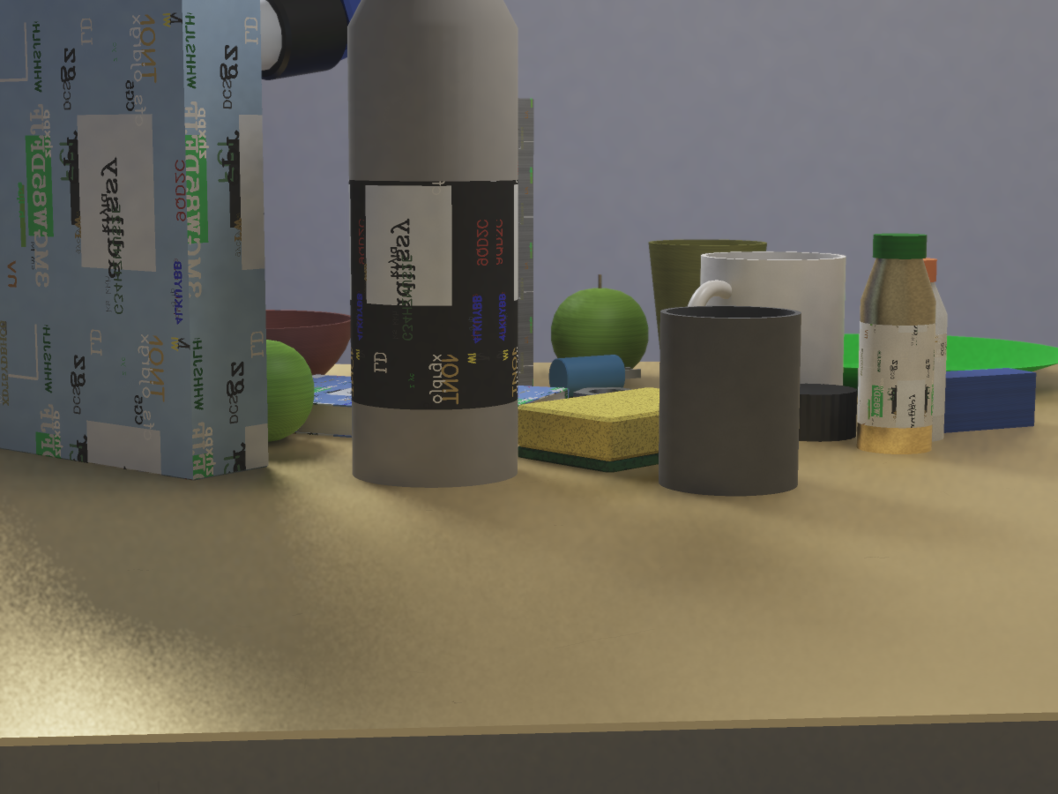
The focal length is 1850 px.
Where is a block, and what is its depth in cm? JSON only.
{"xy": [989, 400], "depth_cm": 113.4}
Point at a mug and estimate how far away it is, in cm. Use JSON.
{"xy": [729, 400], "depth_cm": 91.4}
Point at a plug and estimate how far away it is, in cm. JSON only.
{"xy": [590, 372], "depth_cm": 127.5}
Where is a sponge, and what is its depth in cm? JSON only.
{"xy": [592, 430], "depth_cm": 99.0}
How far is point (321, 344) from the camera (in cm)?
125.7
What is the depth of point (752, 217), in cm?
367.7
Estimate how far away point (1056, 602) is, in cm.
70.8
